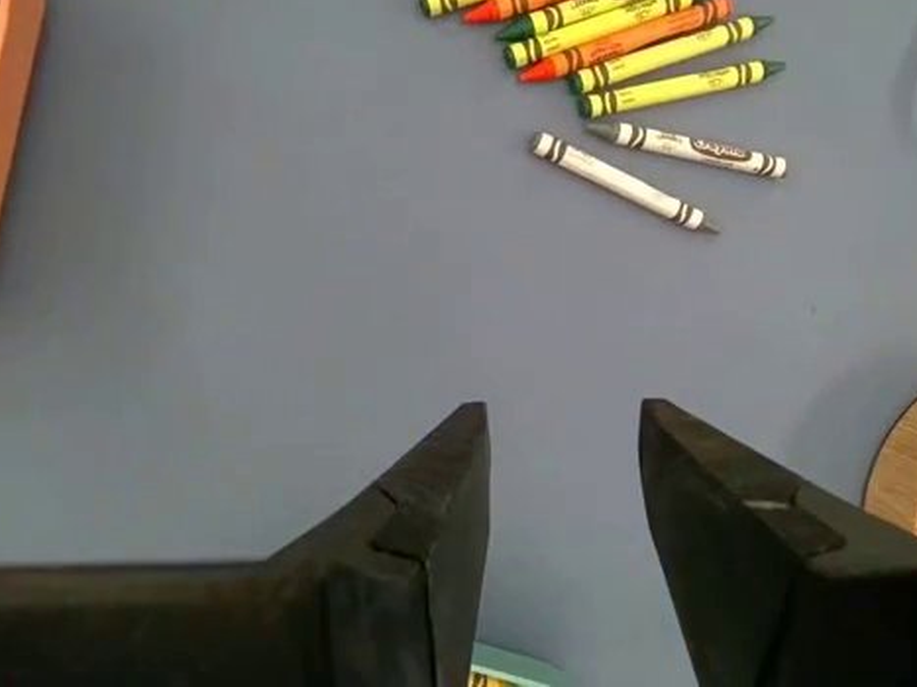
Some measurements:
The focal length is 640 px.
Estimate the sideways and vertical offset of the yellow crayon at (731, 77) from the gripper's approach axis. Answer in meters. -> It's 0.083 meters to the right and 0.061 meters up.
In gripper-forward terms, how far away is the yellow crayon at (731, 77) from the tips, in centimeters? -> The yellow crayon at (731, 77): 18.5 centimeters.
